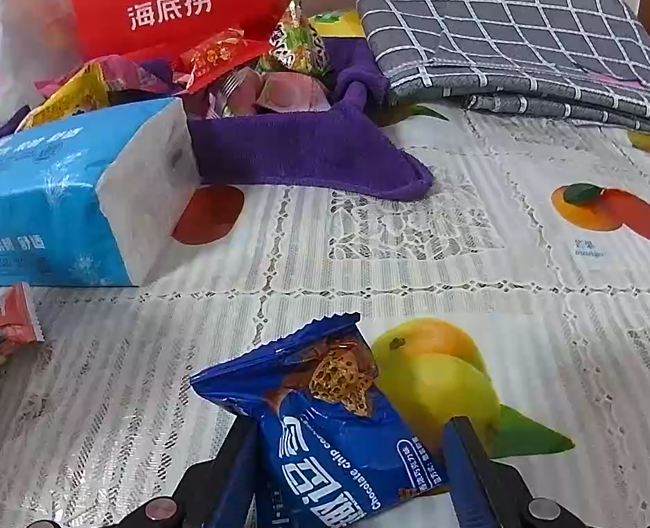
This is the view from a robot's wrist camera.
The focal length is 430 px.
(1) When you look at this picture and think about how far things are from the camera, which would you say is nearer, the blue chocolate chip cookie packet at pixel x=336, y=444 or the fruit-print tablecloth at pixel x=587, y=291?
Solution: The blue chocolate chip cookie packet sits closer.
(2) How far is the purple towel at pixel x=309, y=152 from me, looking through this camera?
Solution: Somewhere near 8.5 inches.
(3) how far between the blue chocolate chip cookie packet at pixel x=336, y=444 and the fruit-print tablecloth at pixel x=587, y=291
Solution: Around 5.1 inches, point to point.
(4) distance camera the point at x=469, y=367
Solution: It's 5.3 inches away.
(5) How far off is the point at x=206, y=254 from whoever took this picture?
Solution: Around 7.6 inches.
